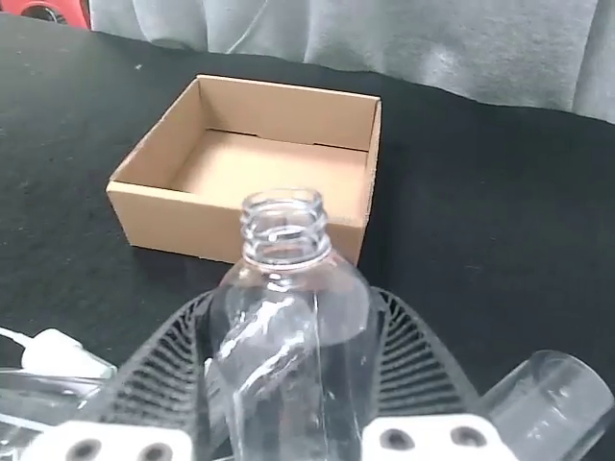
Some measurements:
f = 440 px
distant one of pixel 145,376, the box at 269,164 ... box at 269,164
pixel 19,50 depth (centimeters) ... 52.7
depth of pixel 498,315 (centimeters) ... 25.6
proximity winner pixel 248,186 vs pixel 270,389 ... pixel 270,389
